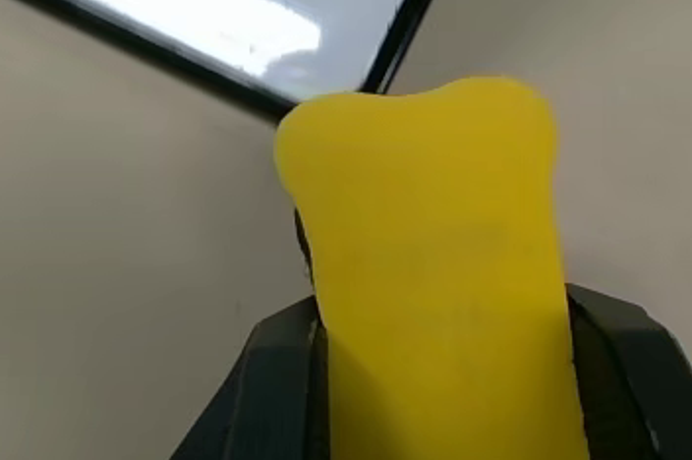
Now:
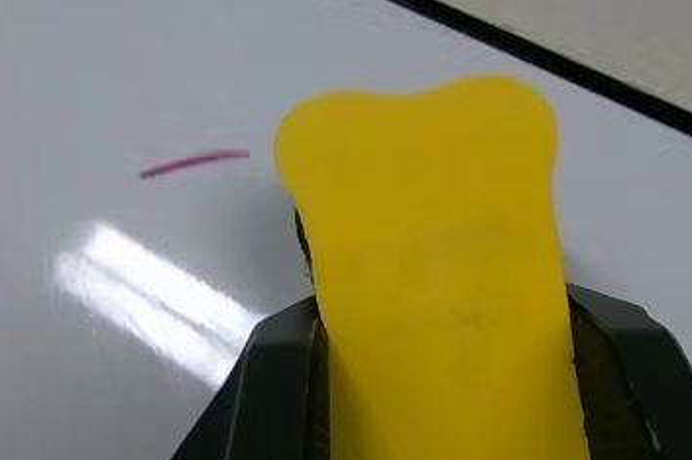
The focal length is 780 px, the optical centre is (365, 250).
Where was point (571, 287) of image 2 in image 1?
on the gripper
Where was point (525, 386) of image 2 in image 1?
moved
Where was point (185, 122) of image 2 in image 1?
out of view
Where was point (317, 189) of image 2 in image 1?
moved
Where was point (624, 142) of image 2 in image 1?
out of view
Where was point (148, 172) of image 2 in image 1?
out of view
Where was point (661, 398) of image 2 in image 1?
on the gripper
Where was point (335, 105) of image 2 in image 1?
moved
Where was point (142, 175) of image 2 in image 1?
out of view
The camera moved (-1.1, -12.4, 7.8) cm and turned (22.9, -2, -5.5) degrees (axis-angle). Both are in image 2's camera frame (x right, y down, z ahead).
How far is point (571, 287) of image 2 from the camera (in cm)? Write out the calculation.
Match in image 1: it moves with the camera, so can't triangulate
Depth by eye ≈ 10.1 cm
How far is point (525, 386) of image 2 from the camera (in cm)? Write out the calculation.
Match in image 1: it moved, so can't triangulate
Depth by eye ≈ 8.8 cm
